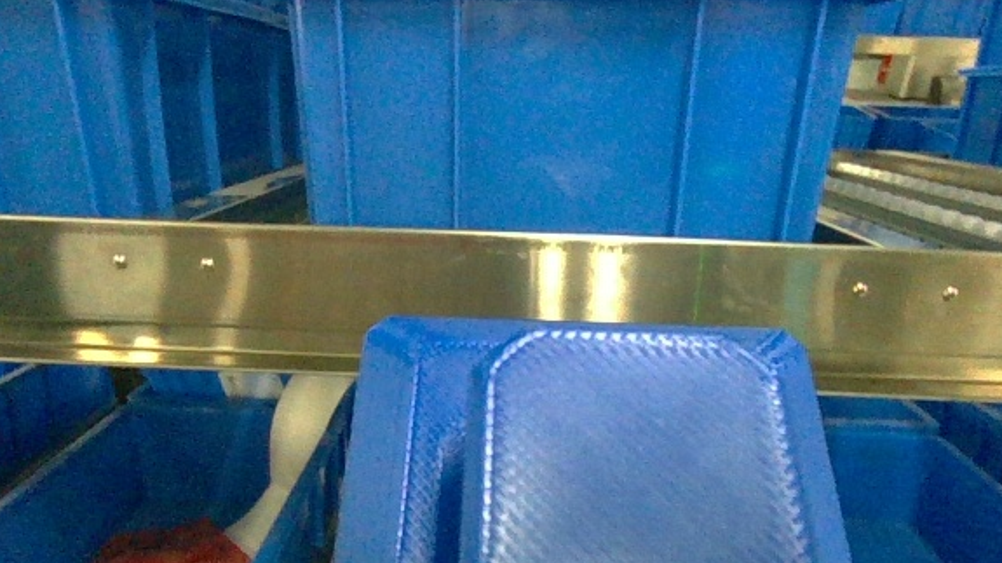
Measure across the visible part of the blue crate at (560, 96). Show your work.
True size ≈ 31.4 cm
Endpoints: (298, 88), (836, 105)
Size in pixels = sqrt((836 - 298)^2 + (105 - 88)^2) = 538 px
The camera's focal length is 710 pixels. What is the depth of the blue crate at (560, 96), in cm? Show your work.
Depth = focal length * true size / size in pixels = 710 * 31.4 / 538 = 41.4 cm
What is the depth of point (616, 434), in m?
0.062
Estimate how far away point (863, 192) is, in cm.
92.5
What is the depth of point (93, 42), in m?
0.424
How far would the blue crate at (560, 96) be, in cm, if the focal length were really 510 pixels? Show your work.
Depth = focal length * true size / size in pixels = 510 * 31.4 / 538 = 29.8 cm
